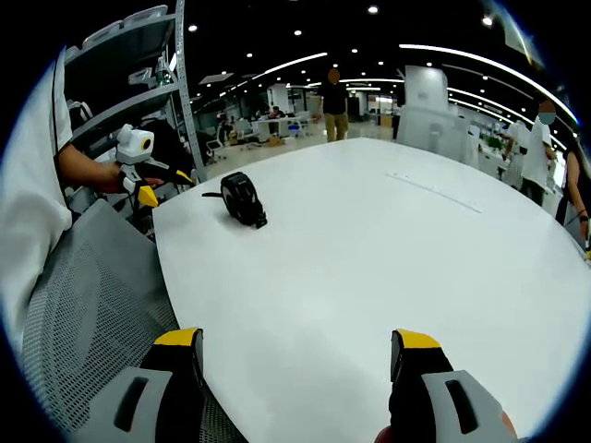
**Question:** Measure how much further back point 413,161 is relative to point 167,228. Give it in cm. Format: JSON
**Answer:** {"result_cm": 17.6}

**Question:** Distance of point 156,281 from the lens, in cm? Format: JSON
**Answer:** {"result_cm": 26.1}

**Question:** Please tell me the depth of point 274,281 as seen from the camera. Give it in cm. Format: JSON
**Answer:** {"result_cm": 22.8}

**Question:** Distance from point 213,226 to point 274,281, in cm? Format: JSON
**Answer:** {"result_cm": 19.2}

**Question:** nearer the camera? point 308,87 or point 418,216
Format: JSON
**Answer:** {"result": "point 418,216"}

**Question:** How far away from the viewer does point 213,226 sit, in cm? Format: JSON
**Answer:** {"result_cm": 34.8}

